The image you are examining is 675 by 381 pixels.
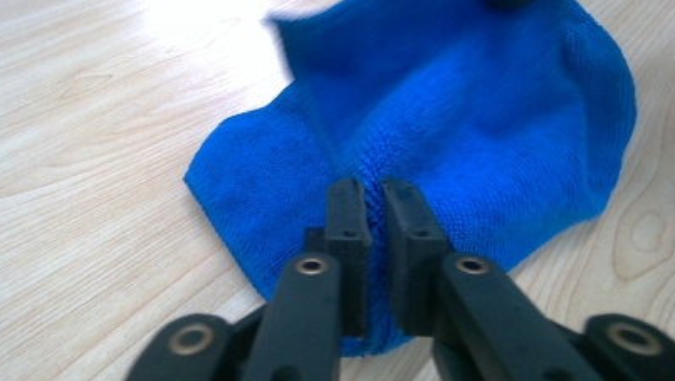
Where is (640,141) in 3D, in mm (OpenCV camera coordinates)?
(164, -26, 199)

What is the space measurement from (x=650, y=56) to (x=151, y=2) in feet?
1.195

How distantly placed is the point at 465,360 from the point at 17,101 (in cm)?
27.4

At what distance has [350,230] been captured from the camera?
0.078 m

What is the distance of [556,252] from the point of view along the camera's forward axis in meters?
0.159

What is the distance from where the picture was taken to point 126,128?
0.660 ft

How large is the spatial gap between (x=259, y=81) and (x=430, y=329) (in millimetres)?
192

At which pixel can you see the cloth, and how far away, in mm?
(479, 113), 131 mm

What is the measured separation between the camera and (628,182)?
7.18 inches

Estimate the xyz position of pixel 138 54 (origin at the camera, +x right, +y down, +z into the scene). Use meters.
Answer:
(-0.135, -0.092, 0.242)

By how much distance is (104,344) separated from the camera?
0.441ft

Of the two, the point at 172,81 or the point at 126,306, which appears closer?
the point at 126,306

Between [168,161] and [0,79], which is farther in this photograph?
[0,79]

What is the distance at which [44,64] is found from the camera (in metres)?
0.235

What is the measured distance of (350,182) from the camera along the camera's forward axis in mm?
99

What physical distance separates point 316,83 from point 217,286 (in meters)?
0.090

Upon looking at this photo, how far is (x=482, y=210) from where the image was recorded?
0.344ft

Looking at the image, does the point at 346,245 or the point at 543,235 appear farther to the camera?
the point at 543,235
